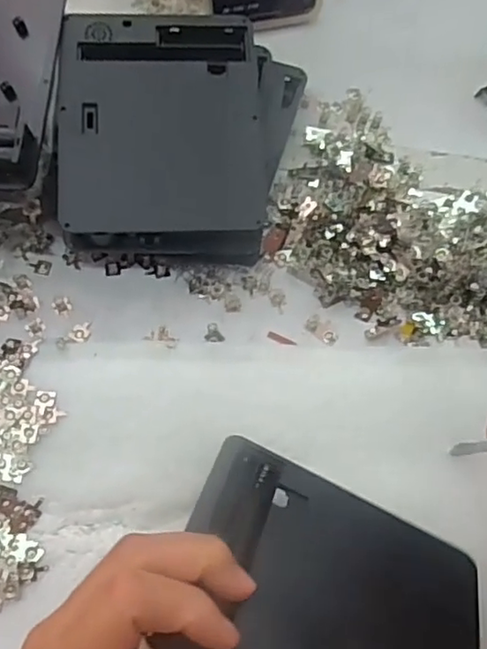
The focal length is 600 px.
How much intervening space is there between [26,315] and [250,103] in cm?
17.9

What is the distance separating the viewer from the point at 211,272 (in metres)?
0.363

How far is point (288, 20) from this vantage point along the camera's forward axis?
44.2cm

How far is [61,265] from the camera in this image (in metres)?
0.360

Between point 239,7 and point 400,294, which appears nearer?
point 400,294

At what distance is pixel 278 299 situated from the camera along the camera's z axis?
363 mm

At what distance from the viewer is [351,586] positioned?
254 mm

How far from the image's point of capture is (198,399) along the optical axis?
0.323 meters

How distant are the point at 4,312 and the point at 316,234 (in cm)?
18.9

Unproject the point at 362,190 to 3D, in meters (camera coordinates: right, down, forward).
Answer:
(0.073, -0.082, 0.384)

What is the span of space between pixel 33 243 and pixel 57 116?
2.89 inches

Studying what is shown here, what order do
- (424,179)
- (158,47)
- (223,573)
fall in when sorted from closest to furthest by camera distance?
(223,573) < (158,47) < (424,179)

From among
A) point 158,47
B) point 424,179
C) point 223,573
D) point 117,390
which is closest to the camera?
point 223,573

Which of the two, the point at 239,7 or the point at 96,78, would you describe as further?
the point at 239,7

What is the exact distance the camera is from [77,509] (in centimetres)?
30.2

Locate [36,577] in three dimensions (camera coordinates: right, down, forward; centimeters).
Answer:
(-10.2, 12.5, 28.6)

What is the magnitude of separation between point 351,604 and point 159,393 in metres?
0.142

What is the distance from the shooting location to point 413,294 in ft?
1.190

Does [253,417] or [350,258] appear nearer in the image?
[253,417]

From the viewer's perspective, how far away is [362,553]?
0.269 meters

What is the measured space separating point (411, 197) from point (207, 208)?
13.1cm

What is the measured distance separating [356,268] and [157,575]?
222 millimetres

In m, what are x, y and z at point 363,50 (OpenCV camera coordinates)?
(0.084, -0.191, 0.443)
